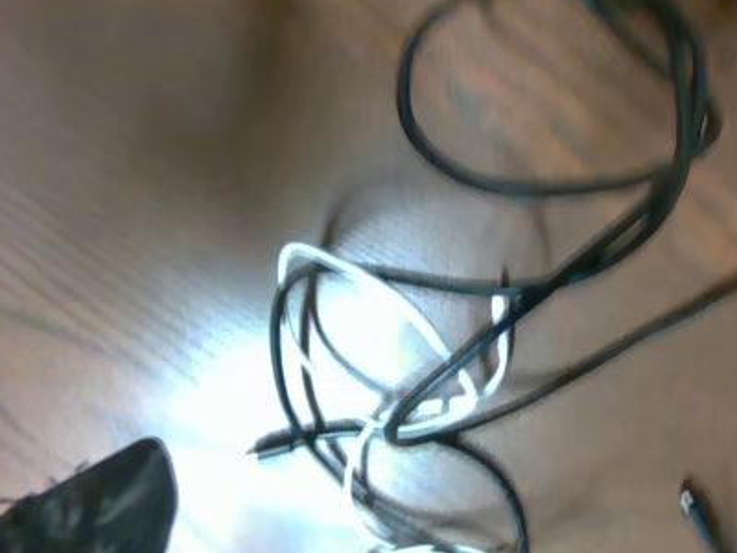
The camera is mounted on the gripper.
- Which sits further from the lens, the spot at pixel (x=592, y=91) or the spot at pixel (x=386, y=277)?
= spot at pixel (x=386, y=277)
- Is the spot at pixel (x=93, y=504) nearer the camera than the spot at pixel (x=207, y=200), or is it the reverse?
= spot at pixel (x=93, y=504)
- Determine whether the spot at pixel (x=557, y=483) is located at a distance greater than 12 centimetres from the camera.
= Yes.
